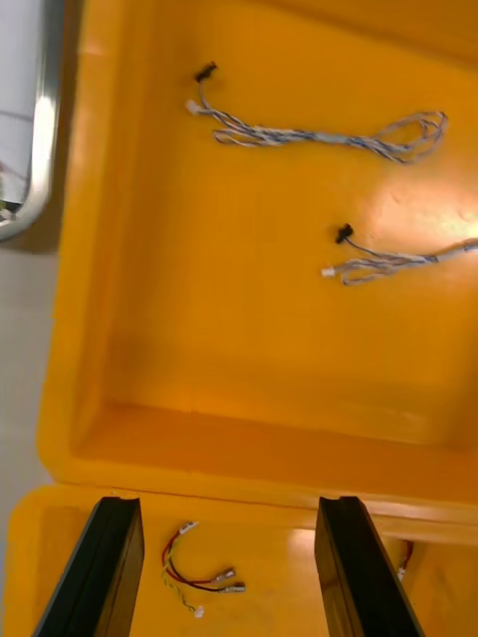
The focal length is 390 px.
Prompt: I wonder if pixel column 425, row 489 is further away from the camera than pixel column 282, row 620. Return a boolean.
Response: false

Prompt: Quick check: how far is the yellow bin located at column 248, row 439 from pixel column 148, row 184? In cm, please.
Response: roughly 18 centimeters

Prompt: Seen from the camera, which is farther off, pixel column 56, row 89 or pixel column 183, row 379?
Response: pixel column 183, row 379

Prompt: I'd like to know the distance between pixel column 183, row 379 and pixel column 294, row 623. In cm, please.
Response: roughly 25 centimeters

